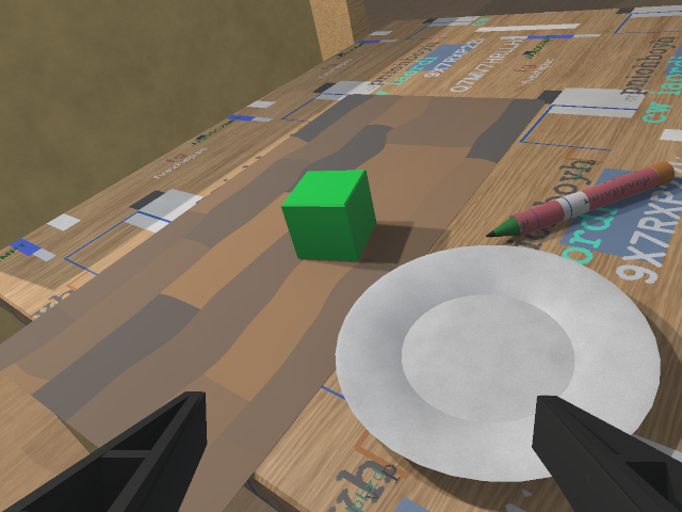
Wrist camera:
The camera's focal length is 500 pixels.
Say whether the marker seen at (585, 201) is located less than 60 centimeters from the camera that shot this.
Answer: yep
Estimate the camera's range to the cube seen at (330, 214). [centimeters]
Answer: approx. 33.0 centimeters
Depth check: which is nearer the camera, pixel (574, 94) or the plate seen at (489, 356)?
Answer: the plate seen at (489, 356)
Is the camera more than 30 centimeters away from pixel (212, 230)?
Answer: yep
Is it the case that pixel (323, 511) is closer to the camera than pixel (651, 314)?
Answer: yep
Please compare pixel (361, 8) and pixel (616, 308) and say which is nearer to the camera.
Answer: pixel (616, 308)
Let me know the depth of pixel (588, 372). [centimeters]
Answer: approx. 23.3 centimeters
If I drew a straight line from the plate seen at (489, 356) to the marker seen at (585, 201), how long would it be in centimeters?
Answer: approx. 14.3 centimeters
